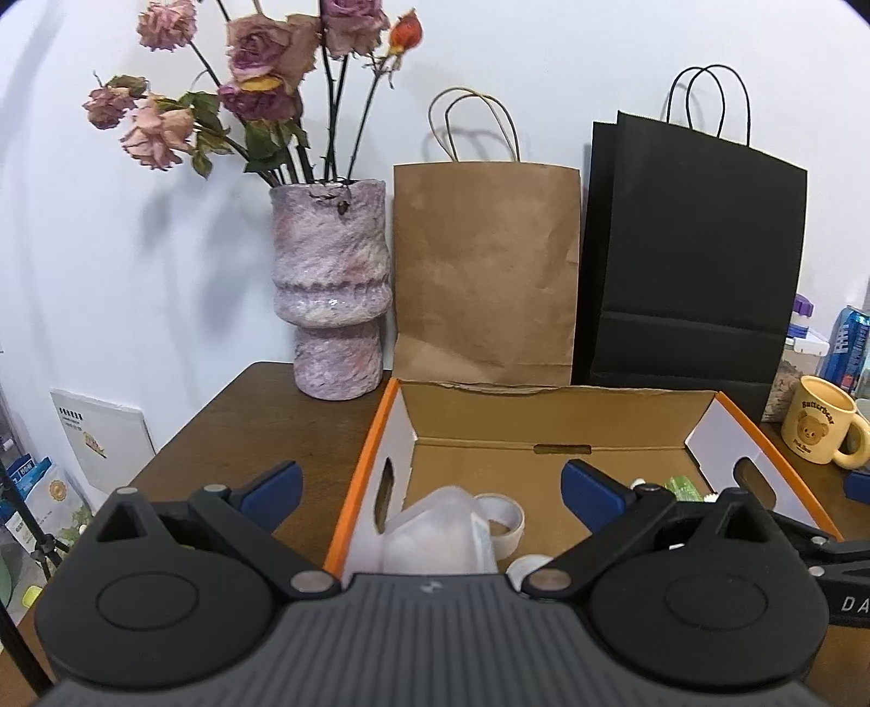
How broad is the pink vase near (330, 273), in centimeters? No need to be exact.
The pink vase near (330, 273) is roughly 13 cm across.
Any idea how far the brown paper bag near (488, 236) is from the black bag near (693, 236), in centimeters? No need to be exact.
Measured in 3D, the distance from the brown paper bag near (488, 236) to the black bag near (693, 236) is 22 cm.
